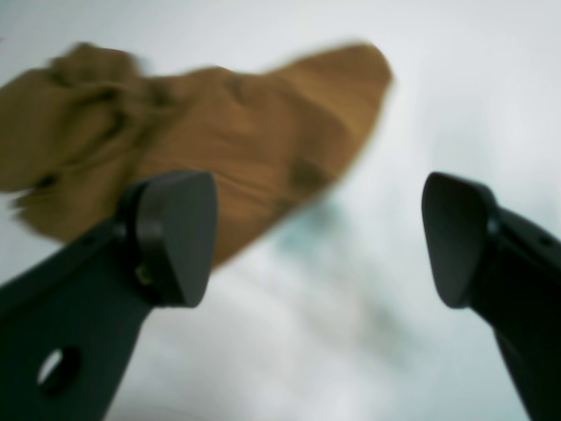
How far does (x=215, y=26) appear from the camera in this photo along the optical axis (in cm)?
36.1

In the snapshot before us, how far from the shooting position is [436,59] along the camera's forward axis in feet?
0.797

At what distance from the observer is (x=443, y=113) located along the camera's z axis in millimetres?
229

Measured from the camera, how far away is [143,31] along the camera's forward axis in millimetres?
413

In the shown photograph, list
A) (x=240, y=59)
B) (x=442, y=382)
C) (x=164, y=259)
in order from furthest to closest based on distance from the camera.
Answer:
(x=240, y=59), (x=442, y=382), (x=164, y=259)

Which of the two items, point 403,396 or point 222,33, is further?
point 222,33

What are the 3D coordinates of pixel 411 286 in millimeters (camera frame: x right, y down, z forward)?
(88, 52, 209)

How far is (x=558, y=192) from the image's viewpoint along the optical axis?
0.608ft

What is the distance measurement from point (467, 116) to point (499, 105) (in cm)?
2.3

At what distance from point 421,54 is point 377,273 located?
0.180m

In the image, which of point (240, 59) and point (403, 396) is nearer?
point (403, 396)

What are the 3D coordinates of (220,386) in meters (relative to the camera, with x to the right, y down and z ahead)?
(-0.043, 0.127, 0.238)

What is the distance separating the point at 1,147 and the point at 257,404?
0.340 meters

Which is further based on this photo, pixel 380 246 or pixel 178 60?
pixel 178 60

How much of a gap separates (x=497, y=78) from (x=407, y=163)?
9.0 centimetres

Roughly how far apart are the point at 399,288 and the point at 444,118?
13.0cm

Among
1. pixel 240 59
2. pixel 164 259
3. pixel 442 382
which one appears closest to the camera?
pixel 164 259

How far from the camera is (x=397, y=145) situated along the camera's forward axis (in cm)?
23.8

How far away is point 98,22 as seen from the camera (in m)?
0.469

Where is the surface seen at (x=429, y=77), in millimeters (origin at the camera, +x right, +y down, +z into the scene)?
(117, -105, 241)

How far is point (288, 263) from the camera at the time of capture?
0.249 meters

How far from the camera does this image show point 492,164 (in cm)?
20.6

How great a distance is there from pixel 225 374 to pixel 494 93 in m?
0.283
